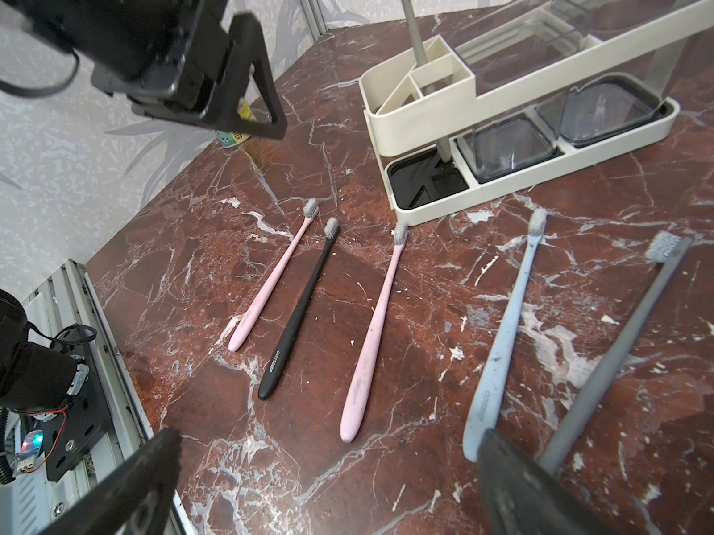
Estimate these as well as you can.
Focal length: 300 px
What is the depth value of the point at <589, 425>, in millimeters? Depth: 188 millimeters.
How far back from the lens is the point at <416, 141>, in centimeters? I'd say 23.9 centimeters.
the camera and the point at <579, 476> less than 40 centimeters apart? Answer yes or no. yes
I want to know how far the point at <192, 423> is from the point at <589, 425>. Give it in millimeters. Looks like 300 millimeters.
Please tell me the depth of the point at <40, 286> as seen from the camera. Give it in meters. 0.503 meters from the camera.
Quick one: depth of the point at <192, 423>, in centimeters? The camera is 26.3 centimeters from the point at <192, 423>.
